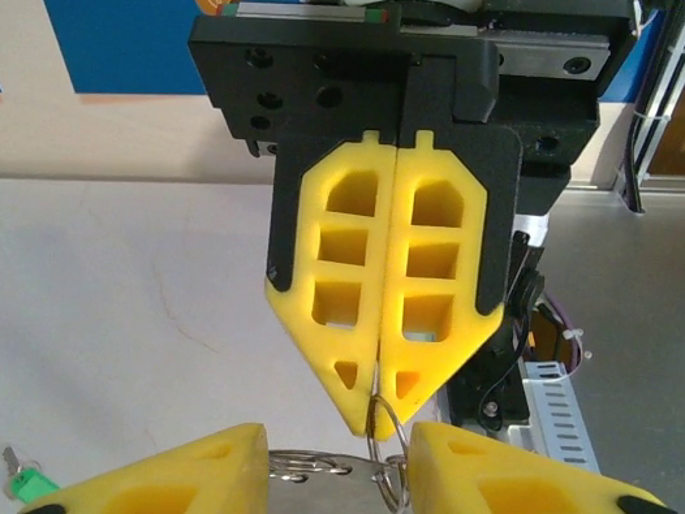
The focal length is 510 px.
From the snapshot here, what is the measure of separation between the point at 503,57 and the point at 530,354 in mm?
449

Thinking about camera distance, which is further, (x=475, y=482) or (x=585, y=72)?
(x=585, y=72)

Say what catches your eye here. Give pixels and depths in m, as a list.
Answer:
- green key (29, 482): 0.413 m

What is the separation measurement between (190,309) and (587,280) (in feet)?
1.505

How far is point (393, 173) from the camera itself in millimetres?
109

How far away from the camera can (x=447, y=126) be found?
109mm

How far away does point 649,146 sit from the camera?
0.687 m

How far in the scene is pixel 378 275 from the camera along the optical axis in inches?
4.23

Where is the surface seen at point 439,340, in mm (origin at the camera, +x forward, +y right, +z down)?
(111, 21, 18)

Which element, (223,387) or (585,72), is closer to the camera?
(585,72)

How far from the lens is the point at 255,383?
0.494 metres

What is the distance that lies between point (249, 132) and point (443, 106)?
5.9cm

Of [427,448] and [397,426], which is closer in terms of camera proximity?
[427,448]

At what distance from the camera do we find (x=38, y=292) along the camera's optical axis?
0.593 metres

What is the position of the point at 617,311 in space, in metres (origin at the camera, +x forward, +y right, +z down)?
(0.563, 0.301, 0.060)

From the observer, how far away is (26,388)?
49.0 centimetres

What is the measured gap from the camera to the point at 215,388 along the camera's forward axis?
49.0cm

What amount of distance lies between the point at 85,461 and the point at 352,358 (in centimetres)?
42.5
